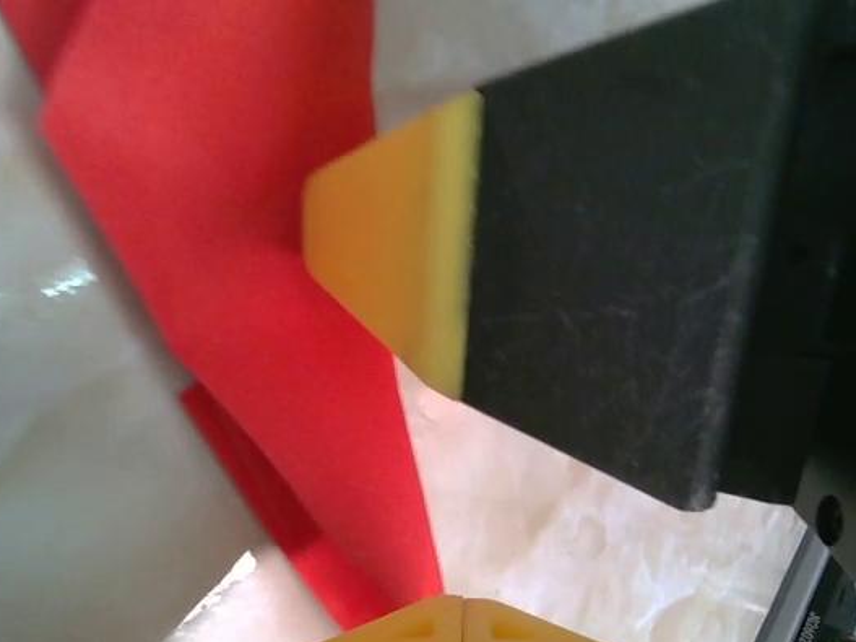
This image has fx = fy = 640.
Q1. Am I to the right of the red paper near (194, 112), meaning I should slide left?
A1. Yes

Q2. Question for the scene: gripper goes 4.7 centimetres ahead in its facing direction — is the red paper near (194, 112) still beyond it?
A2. No

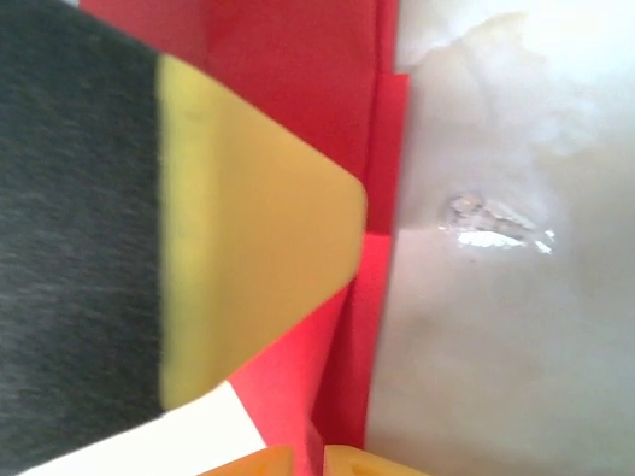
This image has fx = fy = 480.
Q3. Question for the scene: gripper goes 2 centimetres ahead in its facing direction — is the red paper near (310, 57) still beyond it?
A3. Yes

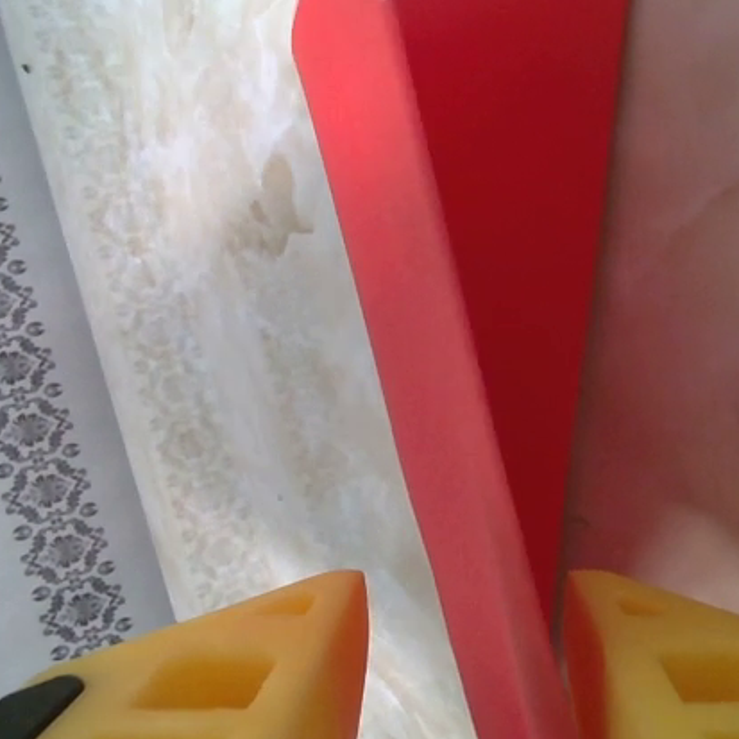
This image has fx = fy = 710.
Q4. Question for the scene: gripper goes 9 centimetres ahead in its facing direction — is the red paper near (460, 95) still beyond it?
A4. No

